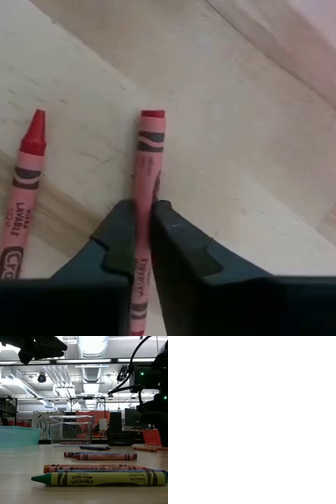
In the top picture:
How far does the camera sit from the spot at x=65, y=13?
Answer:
83 millimeters
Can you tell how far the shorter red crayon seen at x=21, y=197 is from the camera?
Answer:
86 millimeters
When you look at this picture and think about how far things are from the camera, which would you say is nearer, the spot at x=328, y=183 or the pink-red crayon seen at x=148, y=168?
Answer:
The pink-red crayon seen at x=148, y=168
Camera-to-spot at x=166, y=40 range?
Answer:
93 millimeters
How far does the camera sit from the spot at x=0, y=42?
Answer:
79 millimeters
